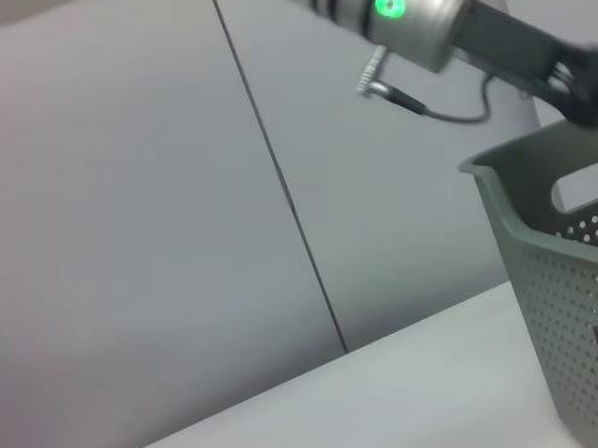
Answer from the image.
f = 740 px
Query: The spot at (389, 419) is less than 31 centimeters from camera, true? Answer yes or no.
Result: No
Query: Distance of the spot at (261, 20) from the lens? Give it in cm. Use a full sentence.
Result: The distance between the lens and the spot at (261, 20) is 77.5 centimeters.
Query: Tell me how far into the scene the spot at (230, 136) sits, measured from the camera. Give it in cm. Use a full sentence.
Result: The distance between the lens and the spot at (230, 136) is 79.0 centimeters.
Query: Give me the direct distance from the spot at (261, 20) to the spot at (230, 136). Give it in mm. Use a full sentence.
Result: Going straight from the spot at (261, 20) to the spot at (230, 136) covers 123 millimeters.
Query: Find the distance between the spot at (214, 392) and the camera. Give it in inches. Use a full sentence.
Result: The range from the camera to the spot at (214, 392) is 32.5 inches.
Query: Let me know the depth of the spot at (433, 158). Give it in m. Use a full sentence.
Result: From where the picture was taken, the spot at (433, 158) is about 0.827 meters away.
